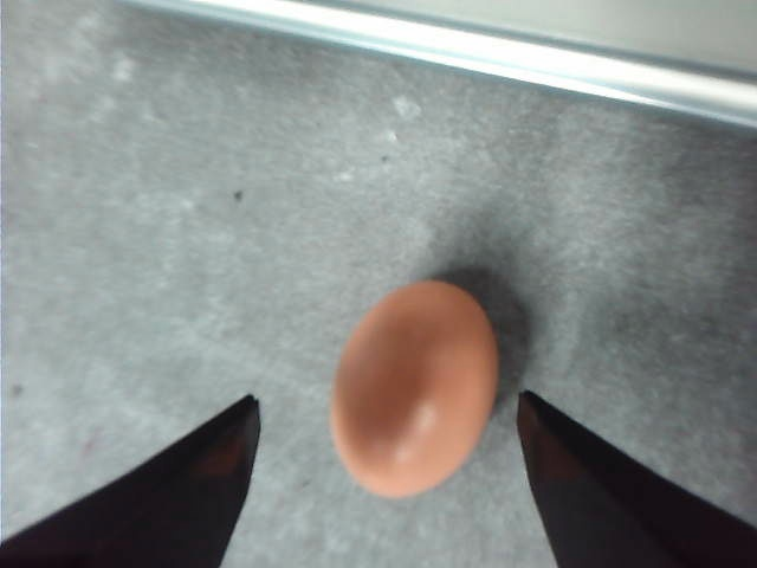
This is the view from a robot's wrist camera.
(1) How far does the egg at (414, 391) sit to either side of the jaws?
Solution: Probably 0.6 centimetres to the right.
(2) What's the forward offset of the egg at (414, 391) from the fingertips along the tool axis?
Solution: About 1.0 centimetres.
